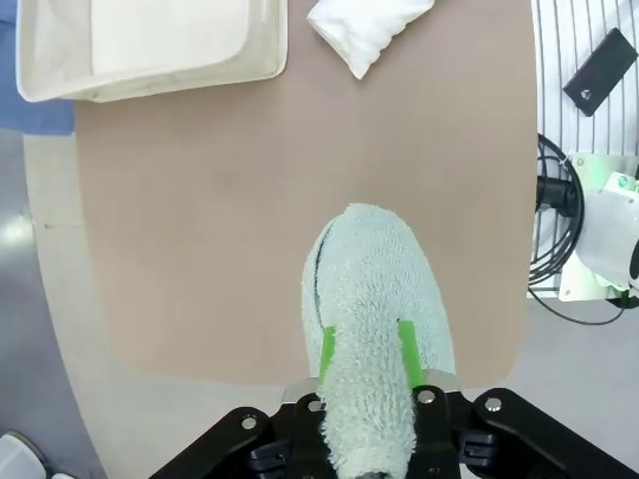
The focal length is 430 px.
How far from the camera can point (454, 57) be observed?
0.434 metres

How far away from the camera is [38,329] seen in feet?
5.785

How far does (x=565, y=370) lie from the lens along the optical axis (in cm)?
126.0

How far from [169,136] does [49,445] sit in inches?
98.31

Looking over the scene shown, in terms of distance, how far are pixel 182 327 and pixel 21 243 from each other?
160.5 centimetres

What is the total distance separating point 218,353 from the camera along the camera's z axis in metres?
0.576

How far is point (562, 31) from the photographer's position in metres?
0.525

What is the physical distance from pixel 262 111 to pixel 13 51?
0.410 metres

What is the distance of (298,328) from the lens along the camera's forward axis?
54.9cm

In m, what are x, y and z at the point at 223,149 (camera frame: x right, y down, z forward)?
(-0.116, -0.108, 0.499)

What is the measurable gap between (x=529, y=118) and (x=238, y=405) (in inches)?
61.95

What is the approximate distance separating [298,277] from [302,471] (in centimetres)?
44.5

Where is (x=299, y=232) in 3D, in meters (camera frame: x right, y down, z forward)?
(-0.023, -0.008, 0.513)

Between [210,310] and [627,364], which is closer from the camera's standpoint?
[210,310]

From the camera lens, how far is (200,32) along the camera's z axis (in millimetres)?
459

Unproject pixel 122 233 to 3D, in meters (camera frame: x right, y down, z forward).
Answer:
(-0.271, -0.007, 0.548)

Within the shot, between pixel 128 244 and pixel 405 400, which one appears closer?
pixel 405 400

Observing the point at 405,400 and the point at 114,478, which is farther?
the point at 114,478

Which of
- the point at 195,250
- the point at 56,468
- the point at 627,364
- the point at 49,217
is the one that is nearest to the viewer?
the point at 195,250

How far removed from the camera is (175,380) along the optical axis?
168.1cm

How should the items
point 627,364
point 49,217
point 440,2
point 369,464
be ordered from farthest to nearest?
point 49,217
point 627,364
point 440,2
point 369,464

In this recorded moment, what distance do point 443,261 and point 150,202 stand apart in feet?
1.235

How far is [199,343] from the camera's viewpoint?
0.577 m
